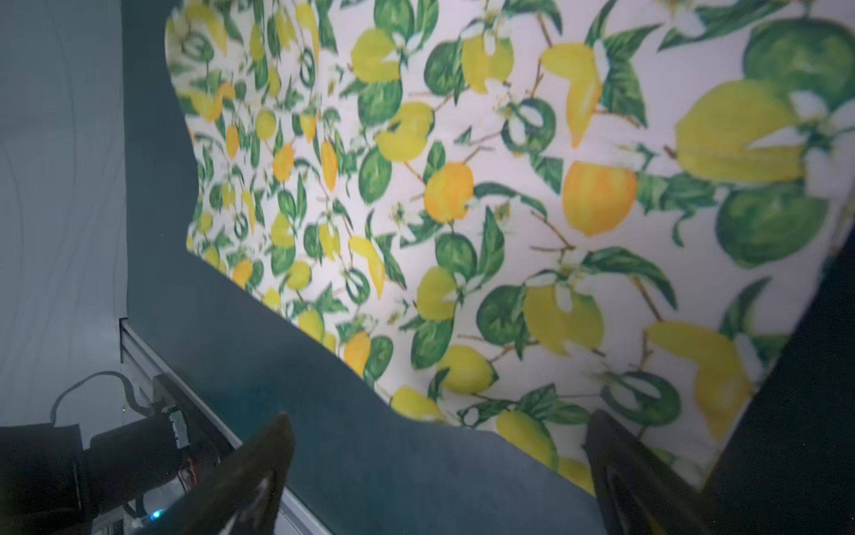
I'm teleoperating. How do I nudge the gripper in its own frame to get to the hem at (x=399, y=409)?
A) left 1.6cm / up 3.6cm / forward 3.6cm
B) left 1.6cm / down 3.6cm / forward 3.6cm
B) left 1.6cm / down 3.6cm / forward 3.6cm
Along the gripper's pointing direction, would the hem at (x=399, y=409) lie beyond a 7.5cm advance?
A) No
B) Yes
A) No
